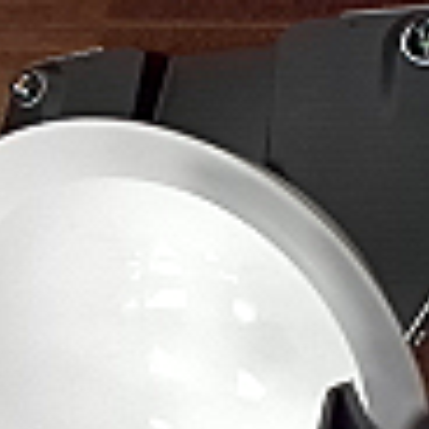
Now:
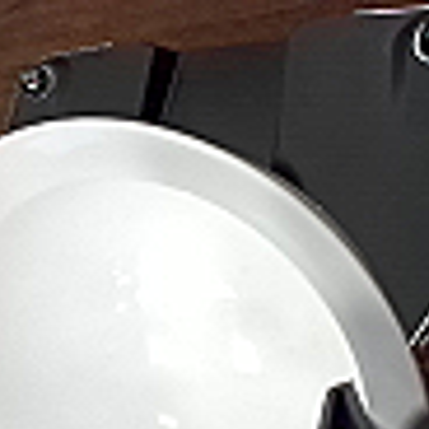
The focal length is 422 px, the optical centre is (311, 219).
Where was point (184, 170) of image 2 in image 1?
moved
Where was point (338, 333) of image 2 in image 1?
moved
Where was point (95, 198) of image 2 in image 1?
moved
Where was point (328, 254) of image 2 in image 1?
moved
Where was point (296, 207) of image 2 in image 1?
moved
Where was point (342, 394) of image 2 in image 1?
on the gripper
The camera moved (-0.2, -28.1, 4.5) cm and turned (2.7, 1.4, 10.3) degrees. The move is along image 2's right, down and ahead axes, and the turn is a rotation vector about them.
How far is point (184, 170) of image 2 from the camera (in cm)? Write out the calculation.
In image 1: it moved, so can't triangulate
Depth ≈ 12.4 cm
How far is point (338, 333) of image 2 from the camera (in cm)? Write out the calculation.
In image 1: it moved, so can't triangulate
Depth ≈ 12.2 cm
